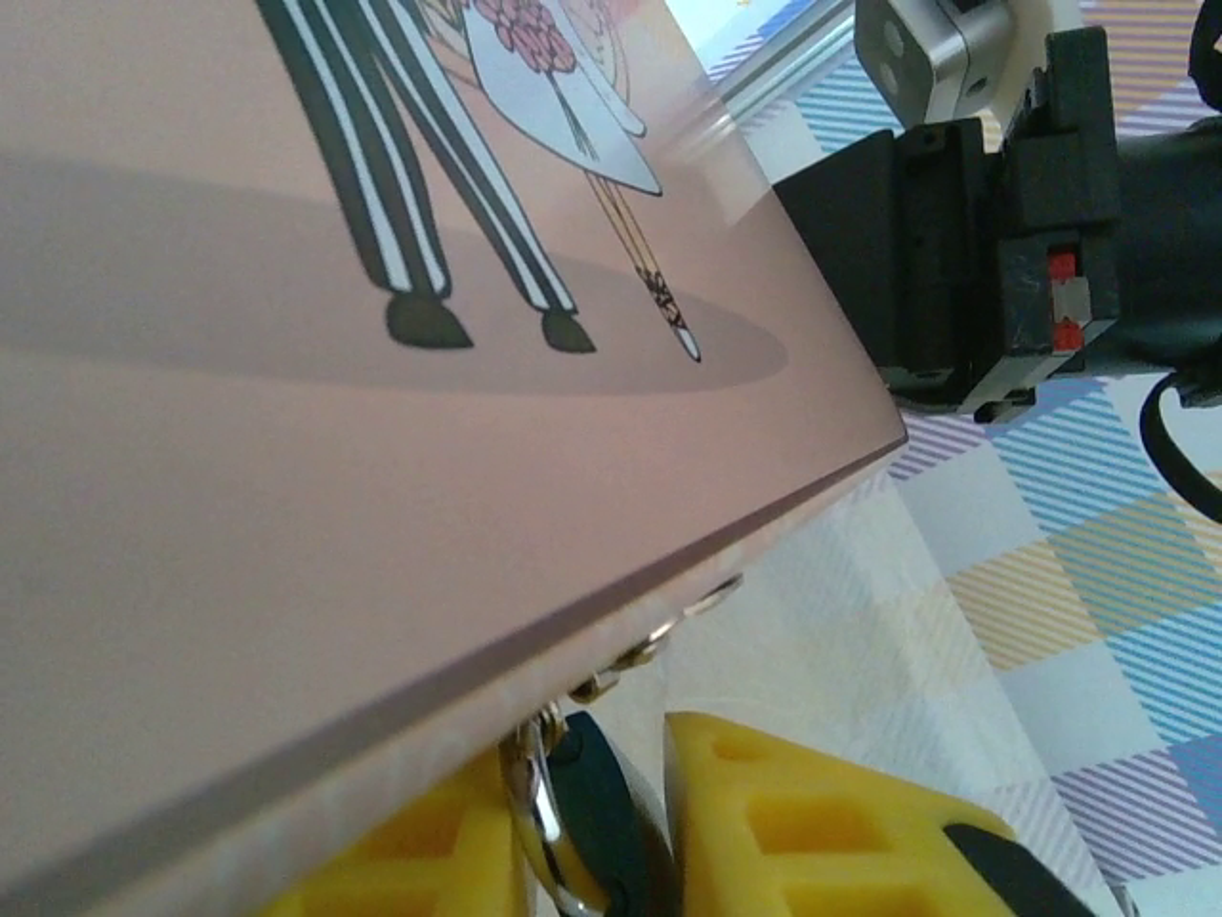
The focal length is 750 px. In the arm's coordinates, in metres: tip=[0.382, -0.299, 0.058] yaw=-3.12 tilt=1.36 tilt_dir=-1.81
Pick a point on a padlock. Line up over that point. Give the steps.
Padlock: pixel (608, 824)
Where the gripper would land: (360, 832)
Offset right in the picture: about -0.012 m (measured parallel to the ground, though from here the point appears right of the landing spot)
Offset up in the picture: about -0.015 m
Picture right, in the arm's axes = (cos(yaw), sin(yaw)) = (cos(-3.12), sin(-3.12)) = (-1.000, -0.022)
Picture up, in the arm's axes = (-sin(yaw), cos(yaw)) = (0.022, -1.000)
Move = offset right * picture right + offset up * picture up = -0.012 * (-1.000, -0.022) + (-0.015) * (0.022, -1.000) = (0.012, 0.015) m
Goal = tip + move = (0.382, -0.299) + (0.012, 0.015) = (0.394, -0.284) m
Length of the move = sqrt(0.012^2 + 0.015^2) = 0.019 m
Already lined up (within 0.02 m)? 0.019 < 0.02, so yes
